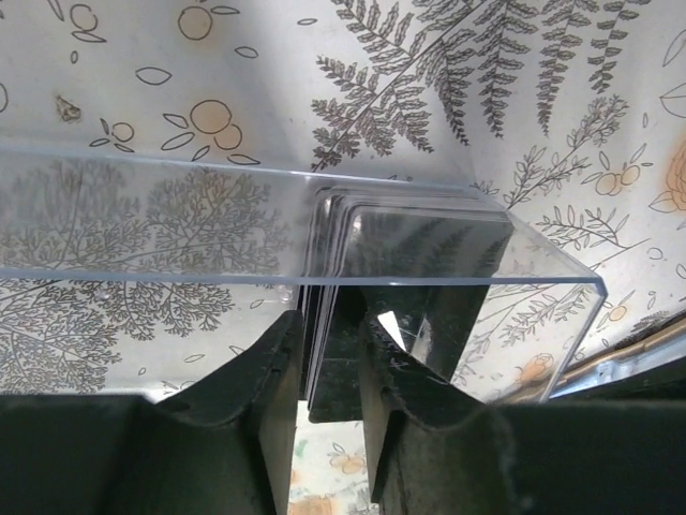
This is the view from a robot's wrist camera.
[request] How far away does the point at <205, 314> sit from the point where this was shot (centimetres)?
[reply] About 16.3 centimetres.
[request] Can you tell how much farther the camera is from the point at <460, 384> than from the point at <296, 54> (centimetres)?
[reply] About 9.5 centimetres.
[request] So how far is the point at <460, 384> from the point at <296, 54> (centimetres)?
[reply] About 16.6 centimetres.
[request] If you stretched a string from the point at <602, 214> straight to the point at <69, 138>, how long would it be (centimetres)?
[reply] About 19.2 centimetres.
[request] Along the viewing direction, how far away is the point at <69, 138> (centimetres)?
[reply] About 12.4 centimetres.
